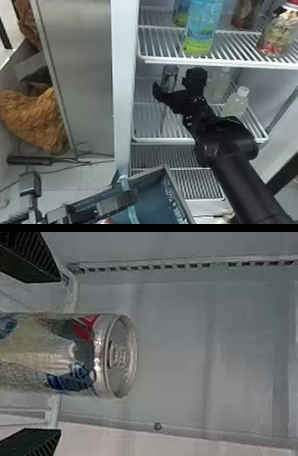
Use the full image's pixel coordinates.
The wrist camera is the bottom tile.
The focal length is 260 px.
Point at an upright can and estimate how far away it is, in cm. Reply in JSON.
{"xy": [41, 352], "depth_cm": 14.6}
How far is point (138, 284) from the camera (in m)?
0.338
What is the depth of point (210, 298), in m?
0.315
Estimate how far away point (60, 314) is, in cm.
15.9
